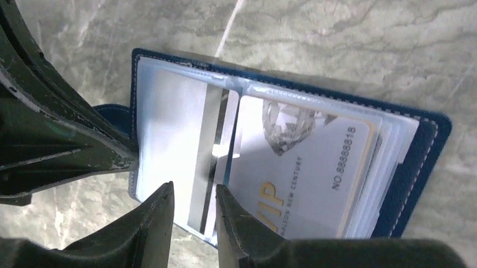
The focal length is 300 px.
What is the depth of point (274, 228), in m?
0.137
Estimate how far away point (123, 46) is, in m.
0.191
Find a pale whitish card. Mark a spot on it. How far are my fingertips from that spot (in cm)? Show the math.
Where the fingertips would meet: pixel (193, 190), depth ≈ 14.9 cm
Pale whitish card: pixel (299, 165), depth ≈ 12.6 cm
Forward = object depth - fingertip depth = 12.6 - 14.9 = -2.3 cm
Right of the fingertips ≈ 4.6 cm
Down from the fingertips ≈ -1.3 cm
Distance = sqrt(forward^2 + right^2 + down^2) = sqrt((-2.3)^2 + 4.6^2 + (-1.3)^2) = 5.3 cm
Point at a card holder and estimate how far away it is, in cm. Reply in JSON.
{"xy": [215, 73], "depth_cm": 14.8}
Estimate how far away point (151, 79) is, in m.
0.172
